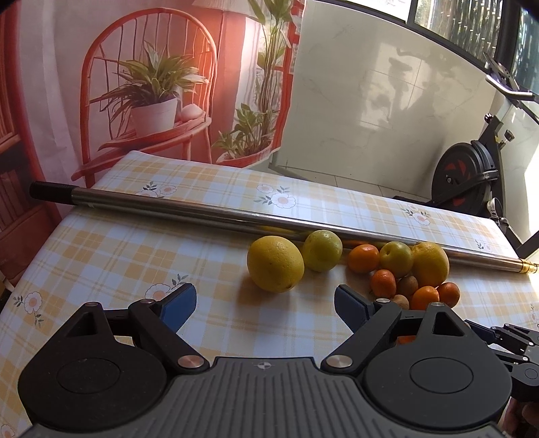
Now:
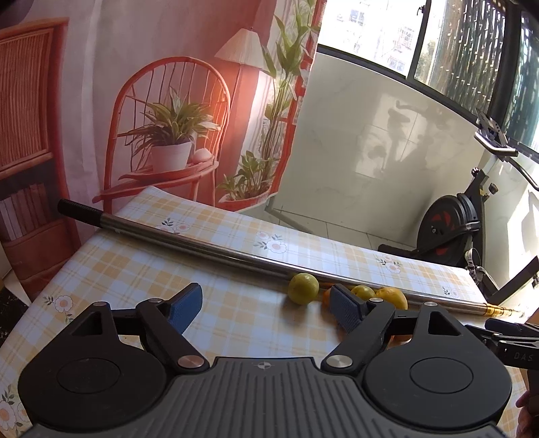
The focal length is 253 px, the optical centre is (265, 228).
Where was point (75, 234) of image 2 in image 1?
[57, 217]
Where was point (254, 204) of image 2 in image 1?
[256, 161]
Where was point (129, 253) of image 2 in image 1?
[104, 229]
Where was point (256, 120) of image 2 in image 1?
[248, 71]
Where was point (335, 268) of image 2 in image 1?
[357, 221]
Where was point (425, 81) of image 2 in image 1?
[426, 25]
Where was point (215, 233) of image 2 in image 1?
[207, 191]
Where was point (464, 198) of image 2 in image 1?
[478, 145]
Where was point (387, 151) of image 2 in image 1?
[391, 100]
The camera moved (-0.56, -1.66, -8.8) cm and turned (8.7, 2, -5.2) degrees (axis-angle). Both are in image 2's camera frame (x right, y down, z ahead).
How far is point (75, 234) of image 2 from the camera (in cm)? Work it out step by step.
In image 1: (57, 217)
Lens distortion: too large to triangulate
Depth by eye ≈ 49.6 cm
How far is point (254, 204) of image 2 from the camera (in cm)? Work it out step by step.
In image 1: (256, 161)
Lens distortion: small
With the camera's turn undone = (256, 161) rotated by (-8.7, -2, 5.2) degrees = (252, 200)
Disparity in y = 200 - 204 = -4 px, too small to triangulate
Depth by eye ≈ 117.1 cm
